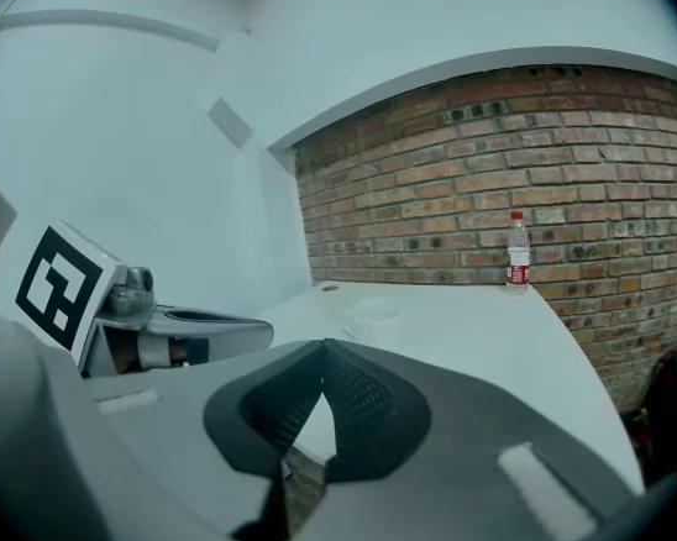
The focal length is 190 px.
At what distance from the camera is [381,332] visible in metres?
0.305

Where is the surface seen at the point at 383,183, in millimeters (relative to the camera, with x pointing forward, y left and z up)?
(631, -168, 315)

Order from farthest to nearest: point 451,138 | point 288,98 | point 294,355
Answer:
point 288,98
point 451,138
point 294,355

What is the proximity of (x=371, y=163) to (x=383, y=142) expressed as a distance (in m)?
0.090

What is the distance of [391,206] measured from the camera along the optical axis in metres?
0.642

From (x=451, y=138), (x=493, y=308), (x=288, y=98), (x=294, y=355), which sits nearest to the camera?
(x=294, y=355)

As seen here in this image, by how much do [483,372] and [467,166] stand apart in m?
0.561

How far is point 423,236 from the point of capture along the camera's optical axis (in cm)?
60.8

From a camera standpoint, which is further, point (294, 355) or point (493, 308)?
point (493, 308)

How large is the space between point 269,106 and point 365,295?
0.892 m

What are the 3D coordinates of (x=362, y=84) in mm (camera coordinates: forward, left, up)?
(422, -86, 574)

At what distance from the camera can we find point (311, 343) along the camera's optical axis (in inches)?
4.00

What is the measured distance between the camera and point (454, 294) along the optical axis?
527 millimetres

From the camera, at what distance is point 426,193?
563mm

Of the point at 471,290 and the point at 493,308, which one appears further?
the point at 471,290

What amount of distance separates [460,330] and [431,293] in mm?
222

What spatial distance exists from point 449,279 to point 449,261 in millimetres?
64

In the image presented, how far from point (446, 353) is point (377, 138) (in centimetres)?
70.0

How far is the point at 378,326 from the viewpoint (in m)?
0.302

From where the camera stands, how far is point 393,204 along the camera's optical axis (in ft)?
2.080

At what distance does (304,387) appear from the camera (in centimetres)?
9.0

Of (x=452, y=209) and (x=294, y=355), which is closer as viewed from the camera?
(x=294, y=355)

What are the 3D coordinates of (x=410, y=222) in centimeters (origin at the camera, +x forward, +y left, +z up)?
(61.9, -25.4, 16.3)
